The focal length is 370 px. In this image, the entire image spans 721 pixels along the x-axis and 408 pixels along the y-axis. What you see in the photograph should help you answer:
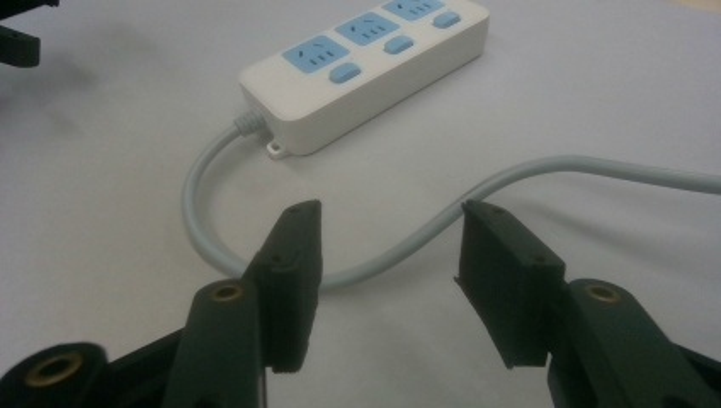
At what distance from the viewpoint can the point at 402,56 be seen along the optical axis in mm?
225

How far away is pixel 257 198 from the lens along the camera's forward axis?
207mm

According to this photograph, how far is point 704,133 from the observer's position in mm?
202

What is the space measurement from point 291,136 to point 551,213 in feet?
0.468

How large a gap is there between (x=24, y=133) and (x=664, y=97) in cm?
43.2

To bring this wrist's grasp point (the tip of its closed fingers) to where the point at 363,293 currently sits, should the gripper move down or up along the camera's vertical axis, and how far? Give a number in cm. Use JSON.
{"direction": "down", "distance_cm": 3.4}

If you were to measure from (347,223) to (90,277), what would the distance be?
0.133 metres

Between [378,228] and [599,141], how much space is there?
0.446 feet

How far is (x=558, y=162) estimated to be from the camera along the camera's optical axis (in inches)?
6.39

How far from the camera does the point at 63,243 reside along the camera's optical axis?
0.659 ft

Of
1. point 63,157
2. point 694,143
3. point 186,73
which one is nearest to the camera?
point 694,143

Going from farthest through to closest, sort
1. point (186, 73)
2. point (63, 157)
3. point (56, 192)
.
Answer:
point (186, 73) > point (63, 157) > point (56, 192)

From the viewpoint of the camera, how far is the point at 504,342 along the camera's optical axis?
77 mm

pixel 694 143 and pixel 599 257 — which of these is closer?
pixel 599 257

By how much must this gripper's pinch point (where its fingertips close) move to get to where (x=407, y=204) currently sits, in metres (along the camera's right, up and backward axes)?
(0.016, 0.006, -0.082)

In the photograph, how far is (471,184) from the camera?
19.8 centimetres

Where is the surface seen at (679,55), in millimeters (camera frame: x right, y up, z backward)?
(213, 99, -245)

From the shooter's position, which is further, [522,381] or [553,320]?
[522,381]

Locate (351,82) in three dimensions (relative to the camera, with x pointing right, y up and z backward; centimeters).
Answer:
(-0.5, 7.1, -21.5)

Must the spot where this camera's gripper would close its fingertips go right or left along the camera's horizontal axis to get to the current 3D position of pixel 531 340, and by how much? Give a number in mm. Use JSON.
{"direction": "right", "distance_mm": 25}

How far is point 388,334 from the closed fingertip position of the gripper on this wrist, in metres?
0.064

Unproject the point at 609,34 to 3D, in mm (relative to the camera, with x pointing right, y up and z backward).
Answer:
(182, 123, -268)

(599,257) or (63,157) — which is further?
(63,157)

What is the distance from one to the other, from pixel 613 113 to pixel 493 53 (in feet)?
0.300

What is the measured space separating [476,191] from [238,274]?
116 mm

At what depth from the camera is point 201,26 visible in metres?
0.345

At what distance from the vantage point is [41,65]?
328mm
